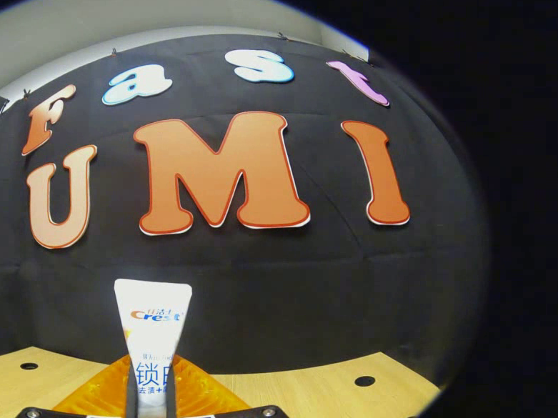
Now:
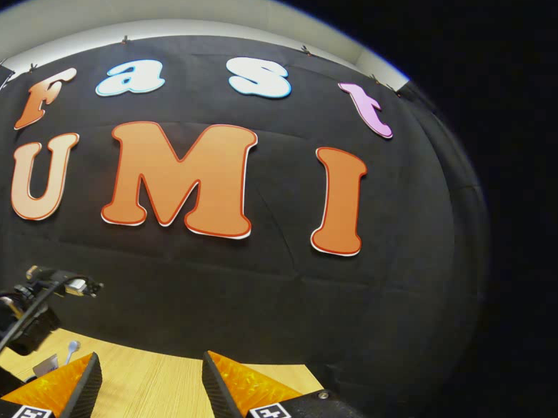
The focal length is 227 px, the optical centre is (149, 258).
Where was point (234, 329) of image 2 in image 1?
[312, 331]
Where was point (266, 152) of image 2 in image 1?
[297, 133]
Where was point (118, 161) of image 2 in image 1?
[148, 165]
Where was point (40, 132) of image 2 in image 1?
[51, 153]
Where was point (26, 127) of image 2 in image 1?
[34, 151]
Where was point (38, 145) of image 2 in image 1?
[52, 166]
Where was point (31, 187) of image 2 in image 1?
[52, 212]
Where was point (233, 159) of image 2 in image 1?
[271, 143]
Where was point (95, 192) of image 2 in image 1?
[126, 204]
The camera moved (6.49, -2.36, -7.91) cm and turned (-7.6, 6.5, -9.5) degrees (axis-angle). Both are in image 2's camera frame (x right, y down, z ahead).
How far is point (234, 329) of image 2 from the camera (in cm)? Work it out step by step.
Same point in image 1: (312, 331)
Lens distortion: too large to triangulate
Depth ≈ 51.2 cm
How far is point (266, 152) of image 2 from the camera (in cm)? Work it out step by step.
Same point in image 1: (297, 133)
Lens distortion: too large to triangulate
Depth ≈ 40.9 cm
